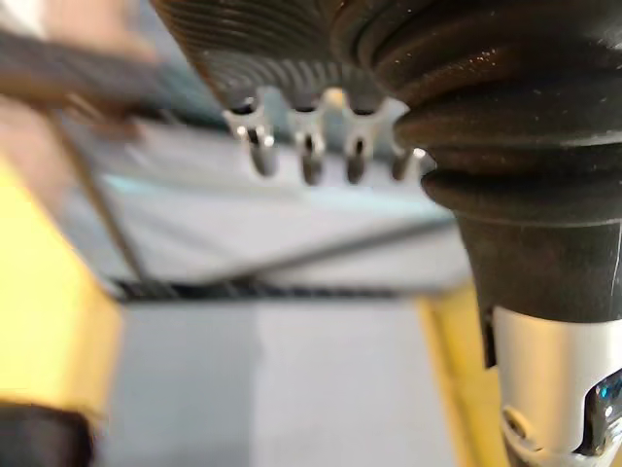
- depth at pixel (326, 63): 86 mm.
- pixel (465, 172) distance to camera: 70 mm.
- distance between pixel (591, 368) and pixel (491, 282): 30 mm.
